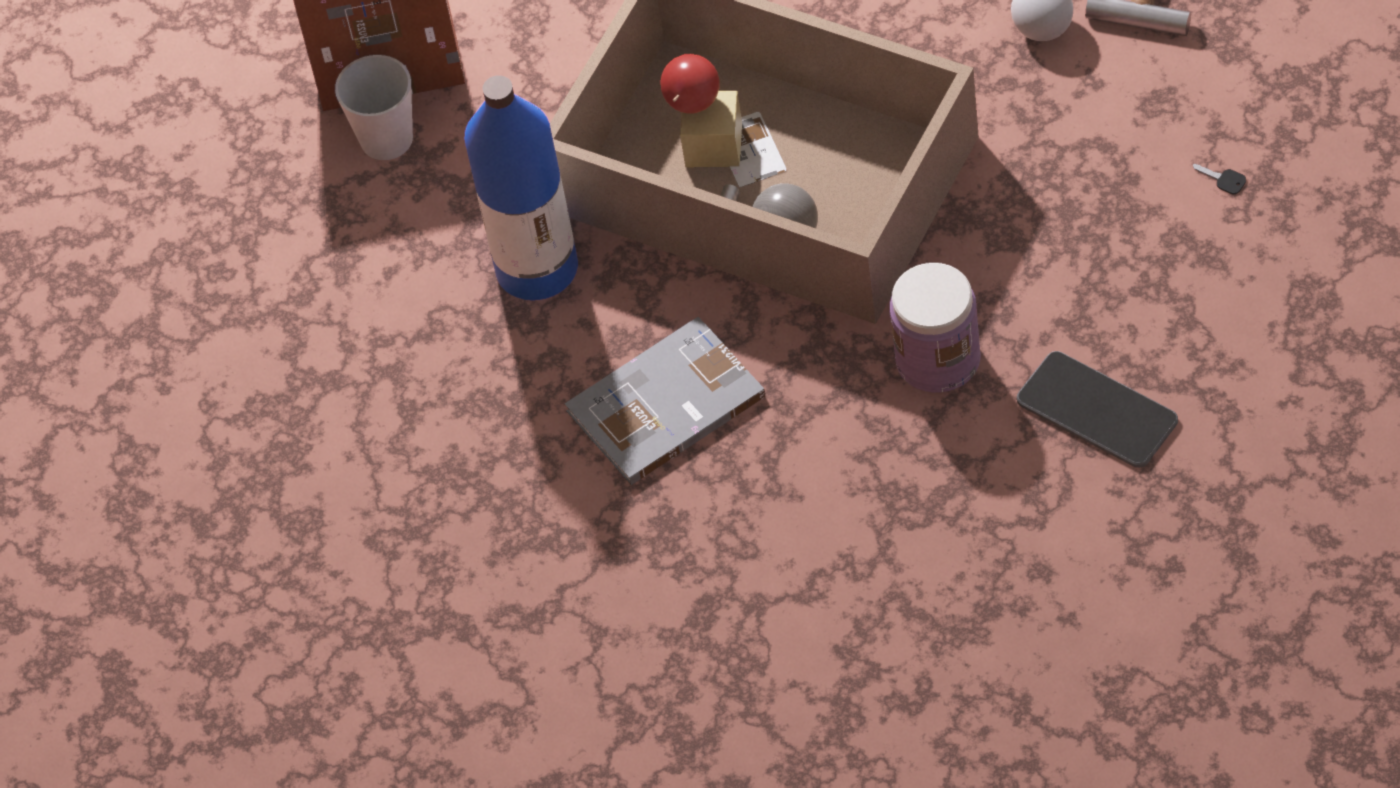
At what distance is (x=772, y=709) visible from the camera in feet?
15.051

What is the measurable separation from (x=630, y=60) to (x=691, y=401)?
421 millimetres

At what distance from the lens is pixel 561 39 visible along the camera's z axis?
5075mm

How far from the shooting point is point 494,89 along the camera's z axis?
465.2cm

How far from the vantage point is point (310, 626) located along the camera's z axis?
4692mm

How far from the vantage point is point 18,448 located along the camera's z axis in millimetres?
4846

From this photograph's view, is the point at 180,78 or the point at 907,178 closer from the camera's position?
the point at 907,178

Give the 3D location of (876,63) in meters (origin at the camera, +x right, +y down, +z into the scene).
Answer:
(0.185, -0.347, 4.902)

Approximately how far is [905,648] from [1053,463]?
25.9 centimetres

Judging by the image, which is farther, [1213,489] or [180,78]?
[180,78]

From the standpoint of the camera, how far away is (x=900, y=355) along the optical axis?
186.86 inches

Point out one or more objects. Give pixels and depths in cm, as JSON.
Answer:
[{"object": "block", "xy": [713, 133], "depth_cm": 490.7}, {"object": "cup", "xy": [378, 104], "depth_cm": 501.7}]

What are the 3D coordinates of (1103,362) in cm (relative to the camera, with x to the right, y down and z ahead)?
(41.3, -3.2, 477.5)

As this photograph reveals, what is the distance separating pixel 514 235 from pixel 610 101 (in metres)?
0.250

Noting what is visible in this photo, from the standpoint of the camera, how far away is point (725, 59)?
502.9 centimetres

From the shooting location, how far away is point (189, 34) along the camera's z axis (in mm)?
5129

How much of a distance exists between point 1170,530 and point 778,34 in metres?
0.706
